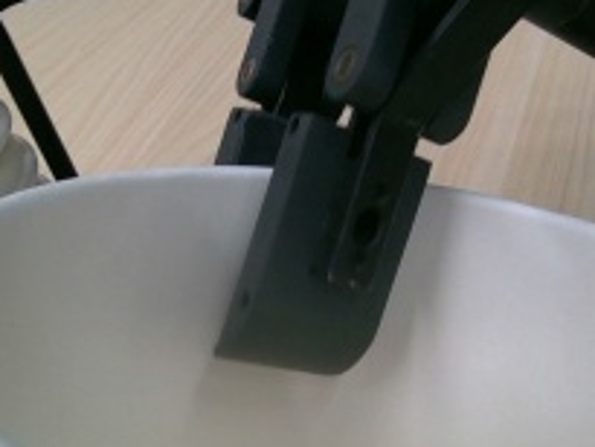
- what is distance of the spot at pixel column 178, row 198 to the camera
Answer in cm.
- About 8.7cm.
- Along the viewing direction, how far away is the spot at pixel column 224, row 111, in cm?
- About 34.8cm.
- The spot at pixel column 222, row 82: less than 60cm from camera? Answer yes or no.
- Yes.
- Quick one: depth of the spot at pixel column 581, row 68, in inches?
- About 12.0in.
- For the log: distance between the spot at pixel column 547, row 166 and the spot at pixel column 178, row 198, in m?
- About 0.208m.
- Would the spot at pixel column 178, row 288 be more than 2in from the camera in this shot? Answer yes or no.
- Yes.
